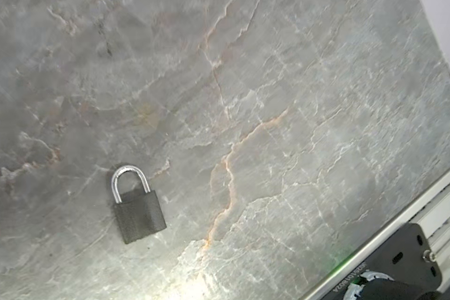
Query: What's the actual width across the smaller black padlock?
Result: 3.1 cm.
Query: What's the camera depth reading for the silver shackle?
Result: 23.5 cm.
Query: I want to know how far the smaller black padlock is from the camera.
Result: 22.5 cm.
